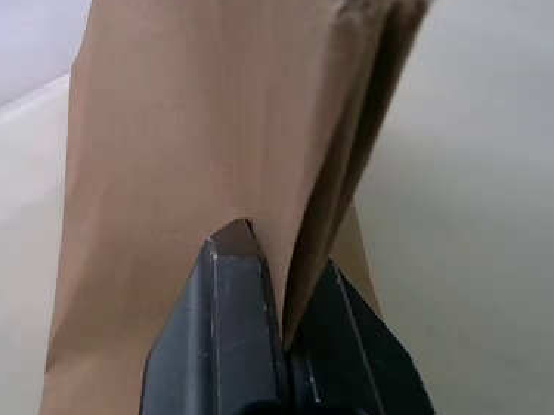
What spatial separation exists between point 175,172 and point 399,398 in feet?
0.23

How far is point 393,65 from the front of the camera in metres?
0.06

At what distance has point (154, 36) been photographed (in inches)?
5.20

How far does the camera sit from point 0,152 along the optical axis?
0.701ft

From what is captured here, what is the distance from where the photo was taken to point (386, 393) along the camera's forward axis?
0.06 metres

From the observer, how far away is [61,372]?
0.14 meters

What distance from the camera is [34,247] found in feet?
0.60

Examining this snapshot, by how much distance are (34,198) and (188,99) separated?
107 millimetres

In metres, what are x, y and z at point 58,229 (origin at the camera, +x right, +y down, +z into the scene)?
(-0.074, 0.008, 0.191)

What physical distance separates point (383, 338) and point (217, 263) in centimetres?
2.2

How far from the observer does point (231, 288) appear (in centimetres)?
7.0

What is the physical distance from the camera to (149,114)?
0.13m

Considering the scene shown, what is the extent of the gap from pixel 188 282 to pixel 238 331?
0.01m

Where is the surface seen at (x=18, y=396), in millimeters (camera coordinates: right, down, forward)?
(-66, 49, 143)

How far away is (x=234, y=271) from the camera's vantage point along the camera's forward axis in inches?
2.86

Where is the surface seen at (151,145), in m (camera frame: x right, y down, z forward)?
(-0.028, -0.014, 0.127)
